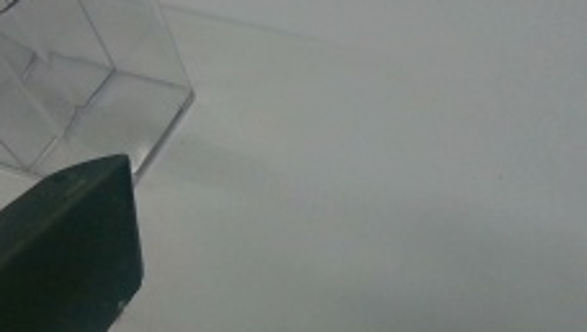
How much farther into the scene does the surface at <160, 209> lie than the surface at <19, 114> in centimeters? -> 2.8 cm
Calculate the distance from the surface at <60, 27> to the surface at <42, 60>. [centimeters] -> 1.1 cm
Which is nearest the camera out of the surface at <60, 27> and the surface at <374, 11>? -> the surface at <60, 27>
